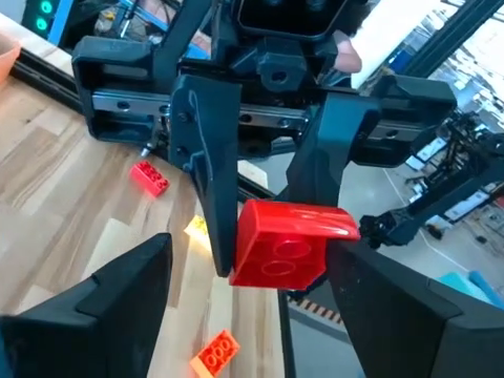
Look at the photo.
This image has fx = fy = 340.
### How much further along its pointing direction must the tool tip go to reach the level of the orange-red block at (212,358)?
0.224 metres

### You're looking through the wrist camera. How would you move to aim straight at the red block at (287,230)?
right 0.010 metres and up 0.007 metres

### what's the side-to-side gap from the fingers to the orange-red block at (212,358)
left 0.026 metres

### Using the camera on my hand, how far up or down is the orange-red block at (212,358) from where I point?
down 0.278 metres

